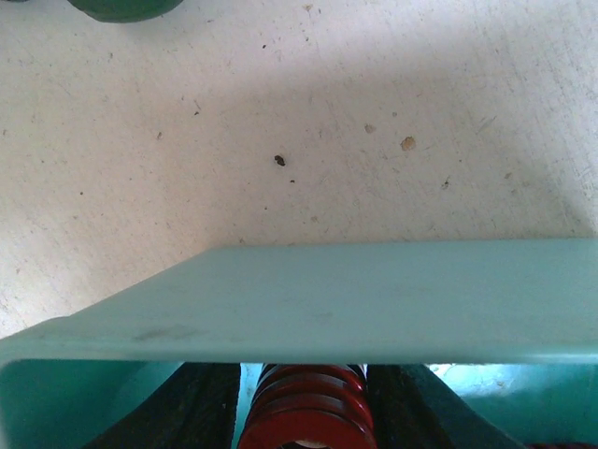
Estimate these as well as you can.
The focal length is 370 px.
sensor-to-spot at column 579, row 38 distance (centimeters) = 10
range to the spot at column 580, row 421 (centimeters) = 12
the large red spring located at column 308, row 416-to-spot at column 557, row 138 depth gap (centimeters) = 3
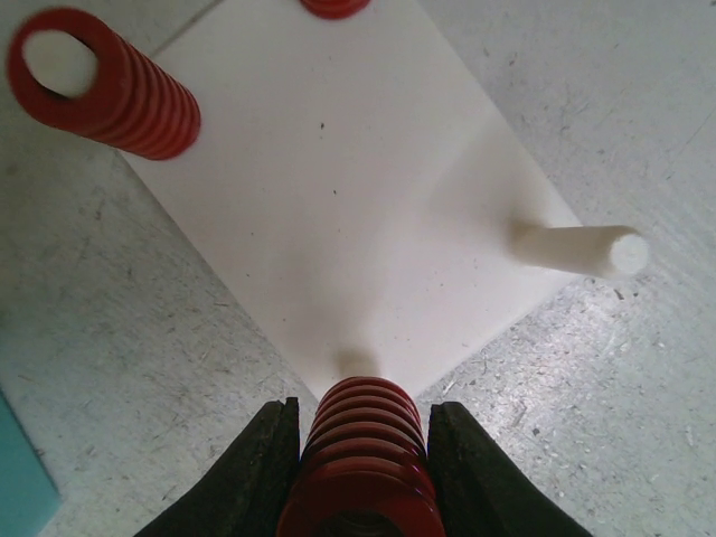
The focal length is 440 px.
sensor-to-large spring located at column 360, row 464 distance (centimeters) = 8
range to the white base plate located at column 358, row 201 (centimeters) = 16
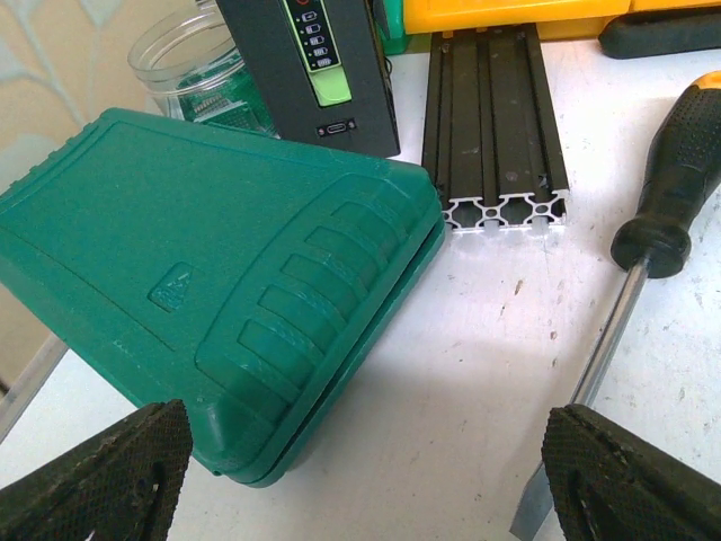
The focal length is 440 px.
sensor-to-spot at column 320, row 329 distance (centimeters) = 13
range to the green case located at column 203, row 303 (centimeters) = 14
